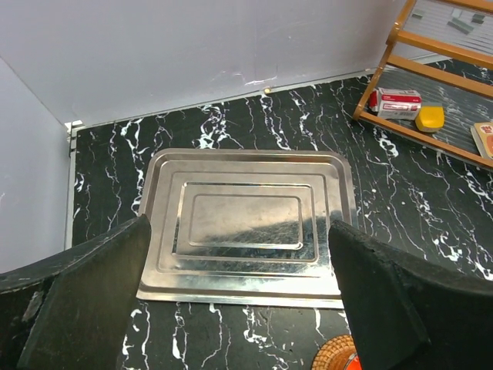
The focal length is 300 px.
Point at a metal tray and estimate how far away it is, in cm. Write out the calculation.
Pixel: (240, 219)
Endpoints: (245, 303), (249, 151)
Apparent size = √((249 − 245)² + (303 − 151)²) = 152 px
Physical size ≈ 25.2 cm
Depth = focal length × physical size ÷ apparent size = 300 × 25.2 ÷ 152 = 49.7 cm
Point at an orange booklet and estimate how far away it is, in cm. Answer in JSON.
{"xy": [481, 131], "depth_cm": 52.6}
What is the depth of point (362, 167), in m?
0.52
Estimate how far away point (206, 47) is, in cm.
52.5
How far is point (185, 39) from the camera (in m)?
0.50
